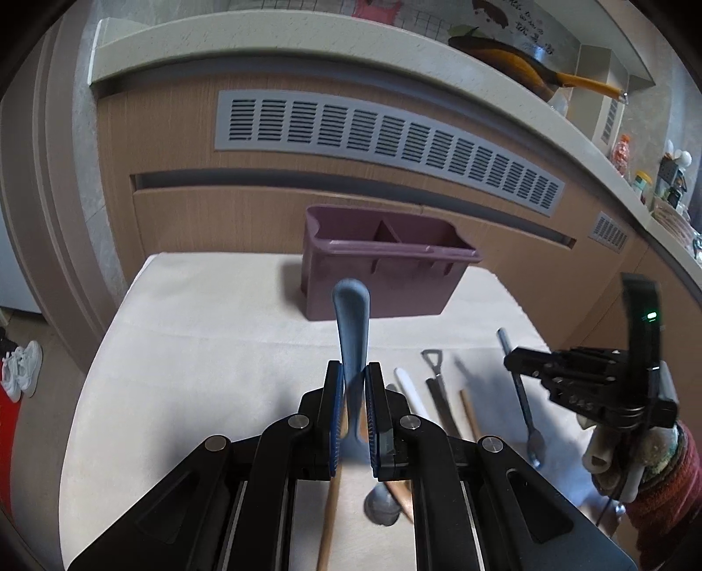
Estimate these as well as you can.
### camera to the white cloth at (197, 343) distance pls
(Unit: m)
0.238

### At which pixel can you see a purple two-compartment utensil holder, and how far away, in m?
(386, 268), 0.264 m

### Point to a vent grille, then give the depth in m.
(386, 136), 0.301 m

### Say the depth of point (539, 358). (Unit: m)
0.203

